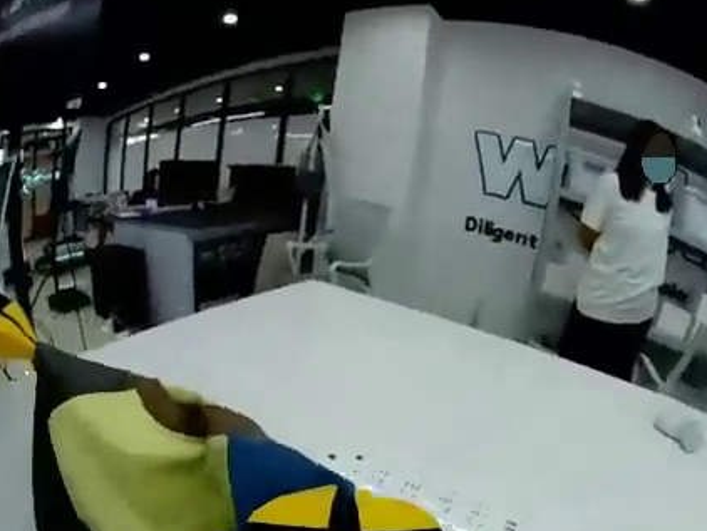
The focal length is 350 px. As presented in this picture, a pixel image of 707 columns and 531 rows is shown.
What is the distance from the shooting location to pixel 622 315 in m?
1.09

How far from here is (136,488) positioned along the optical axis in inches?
5.68

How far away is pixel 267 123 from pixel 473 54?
2.33m

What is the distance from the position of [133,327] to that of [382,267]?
183.4 cm

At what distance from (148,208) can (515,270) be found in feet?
8.96

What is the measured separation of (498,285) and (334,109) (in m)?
1.76

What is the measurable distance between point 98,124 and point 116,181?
1.15 m

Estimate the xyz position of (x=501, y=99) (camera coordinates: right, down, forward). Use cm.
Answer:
(106.1, -124.2, 221.4)

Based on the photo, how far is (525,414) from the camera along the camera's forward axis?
19.99 inches

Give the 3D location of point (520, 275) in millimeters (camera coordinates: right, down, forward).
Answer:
(1172, 35, 2306)

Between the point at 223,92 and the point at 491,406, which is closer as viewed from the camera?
the point at 491,406

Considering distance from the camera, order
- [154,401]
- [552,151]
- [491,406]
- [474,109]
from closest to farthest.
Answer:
[154,401] → [491,406] → [552,151] → [474,109]

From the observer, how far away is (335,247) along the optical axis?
242.1 cm

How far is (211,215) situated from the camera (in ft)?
8.25

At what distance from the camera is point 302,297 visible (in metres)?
0.94

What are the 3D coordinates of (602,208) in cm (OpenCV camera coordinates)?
(95.5, -26.5, 111.7)

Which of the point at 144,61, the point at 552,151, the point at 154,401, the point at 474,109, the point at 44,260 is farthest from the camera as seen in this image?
the point at 144,61

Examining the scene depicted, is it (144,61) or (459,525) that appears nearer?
(459,525)

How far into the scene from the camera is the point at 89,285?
8.669 ft

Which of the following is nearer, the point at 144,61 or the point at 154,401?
the point at 154,401

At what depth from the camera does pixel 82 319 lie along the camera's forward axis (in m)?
2.07

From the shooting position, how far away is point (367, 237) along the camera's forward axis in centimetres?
227.0

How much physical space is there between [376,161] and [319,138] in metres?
0.45
